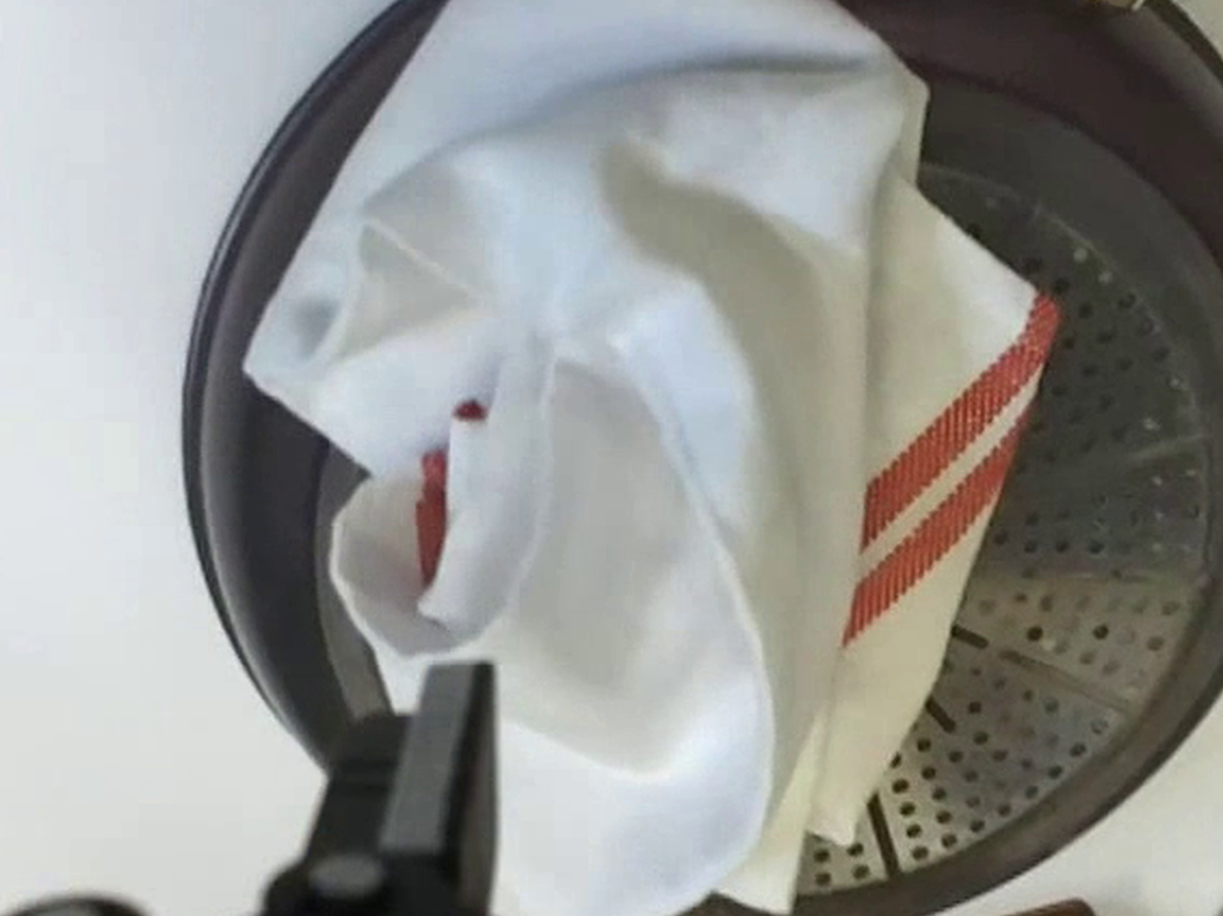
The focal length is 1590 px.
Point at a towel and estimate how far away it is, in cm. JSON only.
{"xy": [624, 198], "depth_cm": 30.0}
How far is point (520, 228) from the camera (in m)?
0.305
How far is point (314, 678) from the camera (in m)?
0.419
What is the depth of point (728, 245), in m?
0.305
